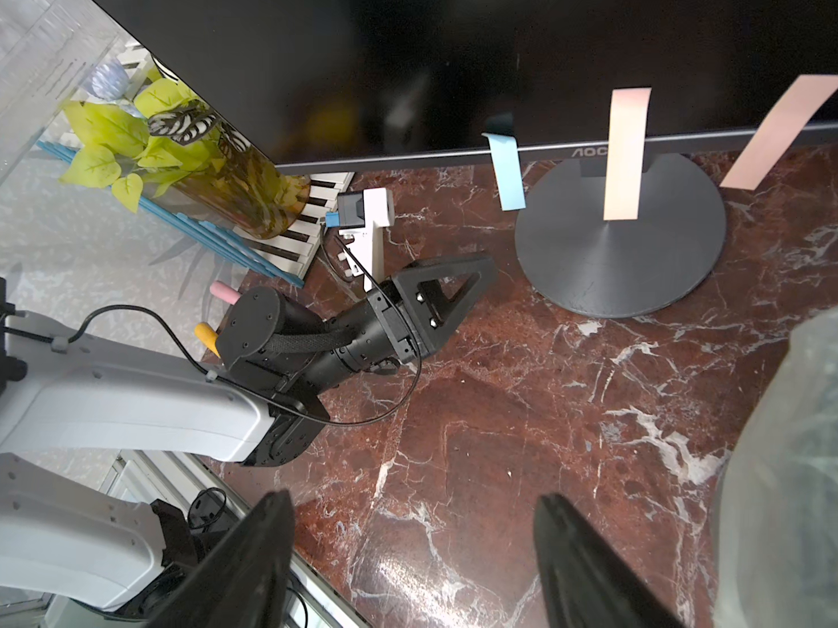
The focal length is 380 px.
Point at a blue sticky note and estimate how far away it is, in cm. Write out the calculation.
Pixel: (504, 144)
Opposite edges: (499, 134), (517, 209)
Span in pixels = sqrt((517 - 499)^2 + (209 - 134)^2) = 77 px
Actual span ≈ 6.0 cm
Depth = focal length * actual span / span in pixels = 380 * 6.0 / 77 = 29.6 cm
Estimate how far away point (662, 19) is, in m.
0.18
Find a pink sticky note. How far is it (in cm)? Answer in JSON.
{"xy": [812, 89], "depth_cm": 19.3}
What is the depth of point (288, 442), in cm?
34.3
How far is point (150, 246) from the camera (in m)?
0.61
